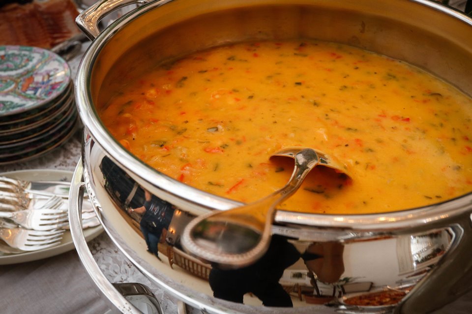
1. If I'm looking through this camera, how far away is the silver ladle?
Around 58.7 cm.
